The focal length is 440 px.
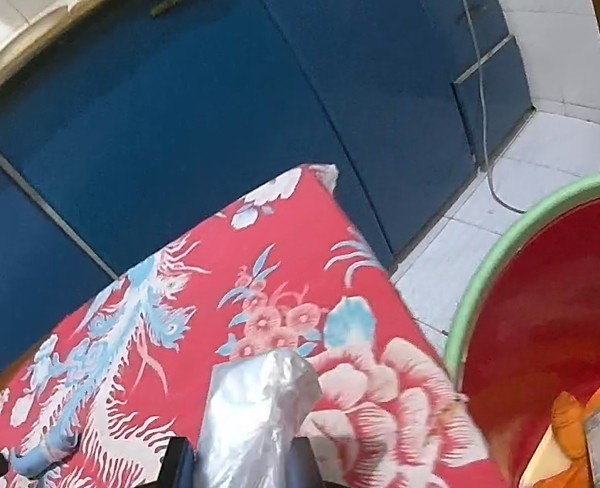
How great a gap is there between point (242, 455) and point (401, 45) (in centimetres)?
91.6

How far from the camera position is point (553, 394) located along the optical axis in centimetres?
33.7

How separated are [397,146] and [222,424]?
0.869 meters

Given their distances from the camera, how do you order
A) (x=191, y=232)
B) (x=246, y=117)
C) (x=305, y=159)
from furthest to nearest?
(x=305, y=159), (x=246, y=117), (x=191, y=232)

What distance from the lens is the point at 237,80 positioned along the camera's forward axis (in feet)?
2.164

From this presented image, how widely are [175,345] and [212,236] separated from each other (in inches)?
4.27

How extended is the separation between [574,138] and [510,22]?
1.237 ft

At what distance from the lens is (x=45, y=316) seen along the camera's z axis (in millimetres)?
560

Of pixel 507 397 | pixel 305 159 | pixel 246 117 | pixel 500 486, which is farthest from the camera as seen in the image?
pixel 305 159

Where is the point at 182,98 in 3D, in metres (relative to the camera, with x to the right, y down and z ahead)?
(-0.166, -0.224, 0.615)

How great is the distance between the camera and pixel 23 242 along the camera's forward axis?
520 millimetres

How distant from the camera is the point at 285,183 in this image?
1.171ft

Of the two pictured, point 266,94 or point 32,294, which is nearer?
point 32,294

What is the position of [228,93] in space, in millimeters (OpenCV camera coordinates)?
(-104, -241, 657)

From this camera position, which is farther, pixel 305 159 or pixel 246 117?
pixel 305 159

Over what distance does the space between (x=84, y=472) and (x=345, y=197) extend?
0.711 metres

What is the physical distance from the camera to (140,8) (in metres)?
0.539

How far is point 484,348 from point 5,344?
61.7 centimetres

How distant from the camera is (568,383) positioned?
0.337m

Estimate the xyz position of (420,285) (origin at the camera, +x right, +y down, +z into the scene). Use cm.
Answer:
(26.9, 8.4, 94.7)

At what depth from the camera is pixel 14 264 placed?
517mm

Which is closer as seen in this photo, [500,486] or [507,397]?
[500,486]

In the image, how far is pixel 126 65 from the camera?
0.553 meters
